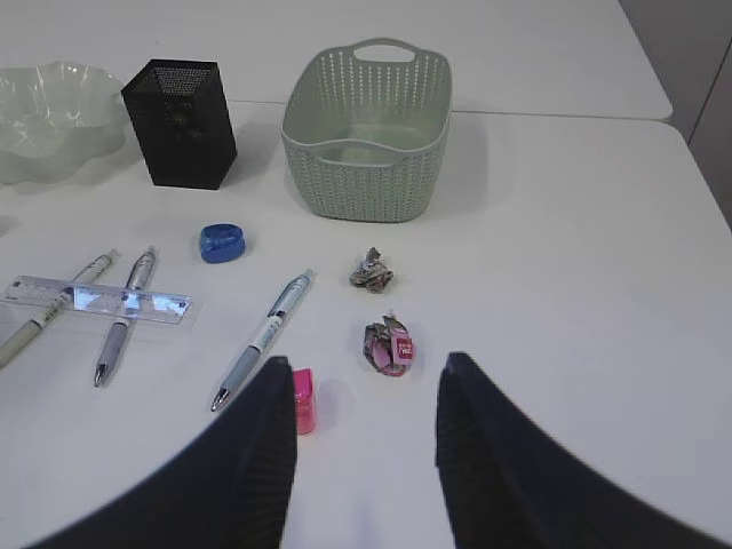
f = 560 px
Q: How far is it from the spot at (76, 162) over to the spot at (176, 450)?
[a] 386 mm
[b] 184 mm
A: [a] 386 mm
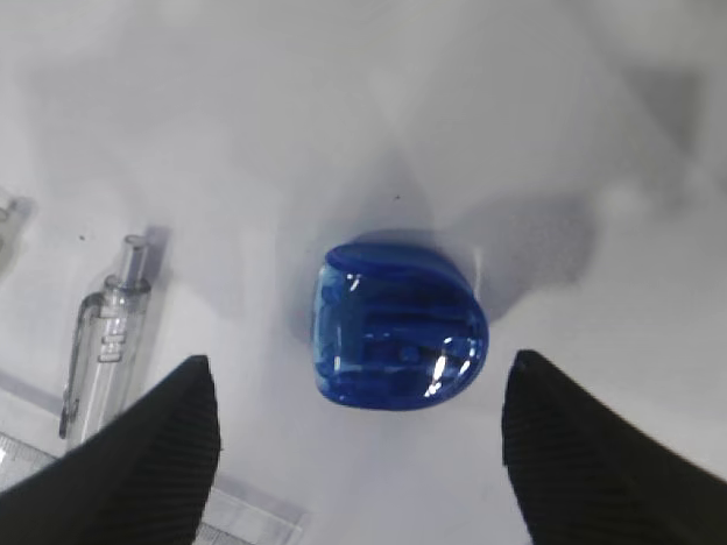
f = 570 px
Q: How far is it from the spot at (509, 12) over to the spot at (231, 269)?
[a] 167 mm
[b] 314 mm
[c] 591 mm
[d] 88 mm
A: [d] 88 mm
